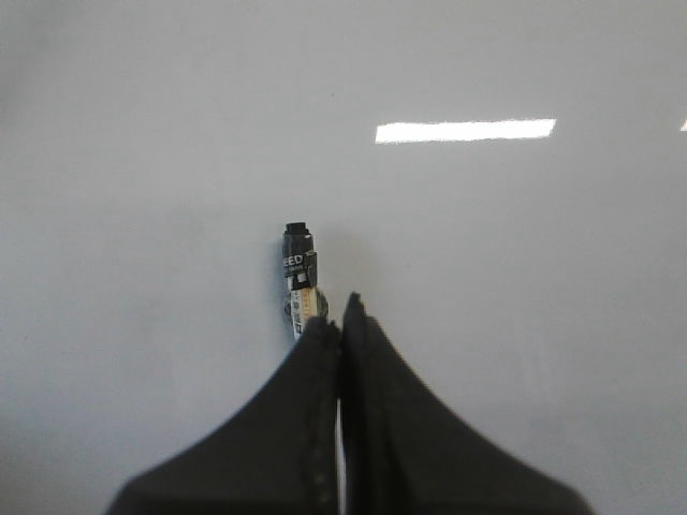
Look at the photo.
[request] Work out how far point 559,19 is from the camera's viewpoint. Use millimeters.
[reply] 341 millimetres
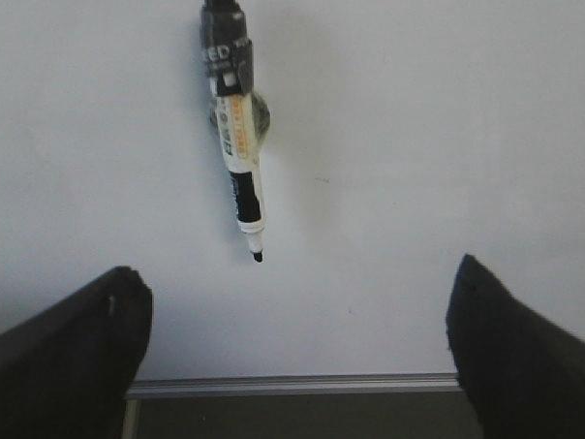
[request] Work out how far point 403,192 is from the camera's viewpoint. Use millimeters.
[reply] 261 millimetres
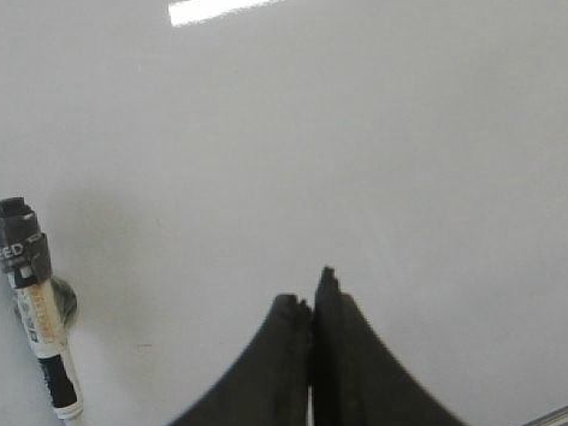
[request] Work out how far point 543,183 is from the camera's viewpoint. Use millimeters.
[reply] 370 millimetres
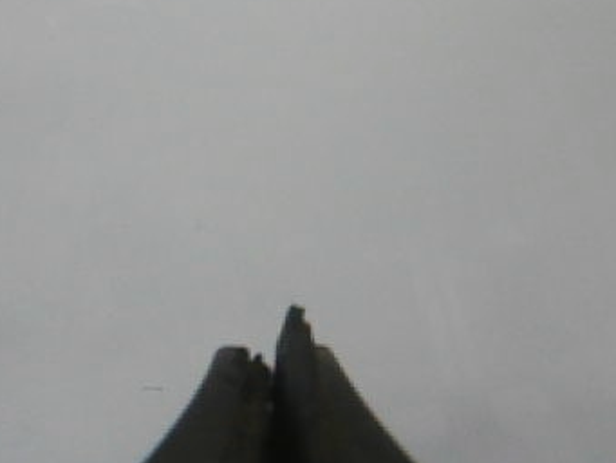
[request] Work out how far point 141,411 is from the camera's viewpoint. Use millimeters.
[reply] 367 millimetres
